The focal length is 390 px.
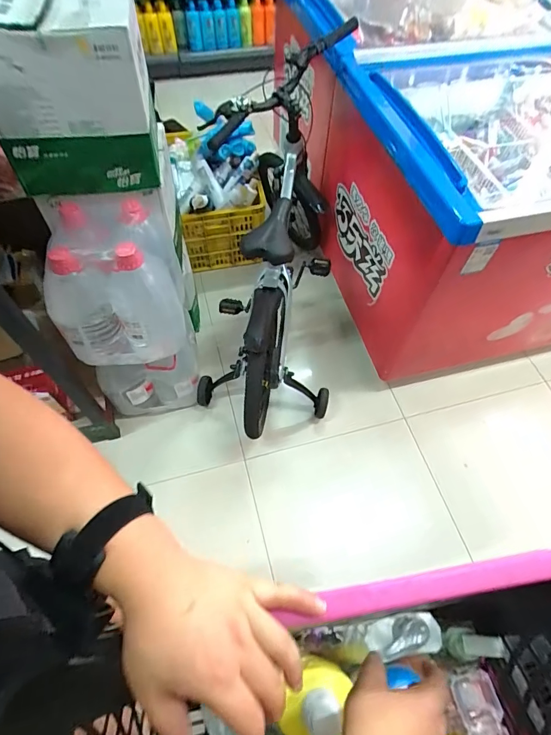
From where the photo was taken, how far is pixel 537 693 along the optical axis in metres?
0.46

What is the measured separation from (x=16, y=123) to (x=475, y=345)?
1379mm

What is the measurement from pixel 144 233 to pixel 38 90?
0.33 metres

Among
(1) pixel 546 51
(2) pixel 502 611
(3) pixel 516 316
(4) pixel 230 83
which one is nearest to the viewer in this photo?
(2) pixel 502 611

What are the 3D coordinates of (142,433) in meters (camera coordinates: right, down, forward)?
(-0.481, 0.239, 1.426)

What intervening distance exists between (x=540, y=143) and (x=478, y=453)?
3.485ft

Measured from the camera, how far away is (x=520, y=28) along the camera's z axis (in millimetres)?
1583

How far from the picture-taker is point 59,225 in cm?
90.0

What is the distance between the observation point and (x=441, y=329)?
1.18 m

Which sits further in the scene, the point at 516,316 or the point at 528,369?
the point at 528,369

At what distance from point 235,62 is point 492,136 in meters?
1.54

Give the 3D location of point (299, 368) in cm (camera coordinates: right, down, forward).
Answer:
(9.7, 0.6, 161.7)

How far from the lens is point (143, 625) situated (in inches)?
10.69

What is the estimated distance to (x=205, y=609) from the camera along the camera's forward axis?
0.29m

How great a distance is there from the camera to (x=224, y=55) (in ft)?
7.01

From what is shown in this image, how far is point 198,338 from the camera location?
1610mm

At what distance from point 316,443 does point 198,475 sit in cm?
41.6

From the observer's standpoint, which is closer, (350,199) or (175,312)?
(175,312)

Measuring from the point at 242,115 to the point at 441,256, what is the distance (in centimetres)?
65.7

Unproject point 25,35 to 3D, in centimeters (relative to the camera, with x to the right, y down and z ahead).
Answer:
(-41.7, -55.3, 65.7)

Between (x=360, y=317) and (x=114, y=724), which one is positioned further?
(x=360, y=317)

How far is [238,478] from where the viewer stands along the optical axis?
52.39 inches

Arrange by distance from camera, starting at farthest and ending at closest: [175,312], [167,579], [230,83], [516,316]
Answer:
[230,83] → [516,316] → [175,312] → [167,579]
